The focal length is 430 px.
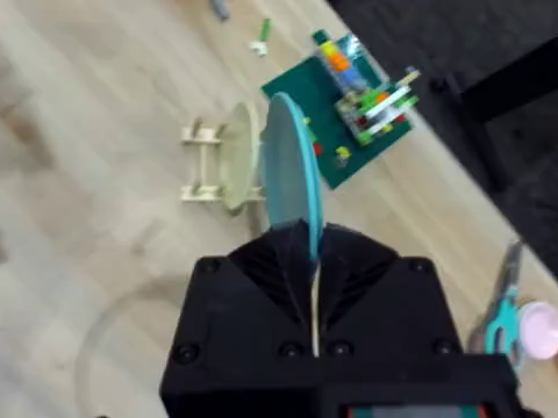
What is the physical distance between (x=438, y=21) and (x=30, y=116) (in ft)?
5.73

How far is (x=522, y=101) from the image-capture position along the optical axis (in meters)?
1.40

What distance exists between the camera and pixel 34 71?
47.4cm

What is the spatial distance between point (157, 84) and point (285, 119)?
0.34m

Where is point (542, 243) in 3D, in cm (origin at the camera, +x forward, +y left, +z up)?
(177.0, -114.3, -15.0)

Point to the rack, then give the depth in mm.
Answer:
(210, 163), 507 mm

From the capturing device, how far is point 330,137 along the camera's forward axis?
0.56 metres

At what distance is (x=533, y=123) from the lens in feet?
6.03

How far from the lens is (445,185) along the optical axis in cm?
60.3

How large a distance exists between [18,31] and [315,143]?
34.9 centimetres

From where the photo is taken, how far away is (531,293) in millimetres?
621

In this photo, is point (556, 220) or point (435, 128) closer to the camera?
point (435, 128)

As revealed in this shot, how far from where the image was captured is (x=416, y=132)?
1.970 feet

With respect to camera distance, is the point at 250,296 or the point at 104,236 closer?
the point at 250,296

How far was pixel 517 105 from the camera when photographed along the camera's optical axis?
56.62 inches

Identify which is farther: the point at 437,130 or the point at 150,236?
the point at 437,130

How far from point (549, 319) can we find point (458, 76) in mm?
1397

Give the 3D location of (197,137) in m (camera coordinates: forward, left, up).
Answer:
(0.496, 0.093, 0.082)
